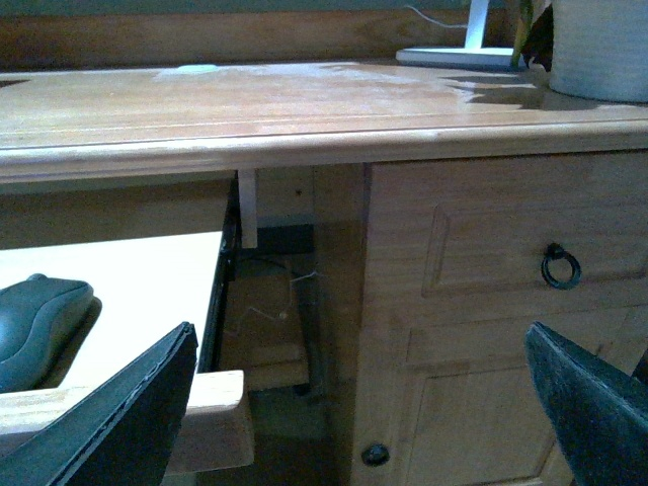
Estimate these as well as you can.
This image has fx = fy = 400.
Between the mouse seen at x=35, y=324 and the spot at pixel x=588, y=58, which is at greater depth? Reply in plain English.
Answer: Ranking the mouse seen at x=35, y=324 and the spot at pixel x=588, y=58 by depth, the farther comes out as the spot at pixel x=588, y=58.
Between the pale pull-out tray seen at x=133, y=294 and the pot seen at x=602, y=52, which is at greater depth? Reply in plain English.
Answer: Ranking the pale pull-out tray seen at x=133, y=294 and the pot seen at x=602, y=52 by depth, the farther comes out as the pot.
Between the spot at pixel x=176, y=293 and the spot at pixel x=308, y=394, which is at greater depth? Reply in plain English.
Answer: Ranking the spot at pixel x=176, y=293 and the spot at pixel x=308, y=394 by depth, the farther comes out as the spot at pixel x=308, y=394.
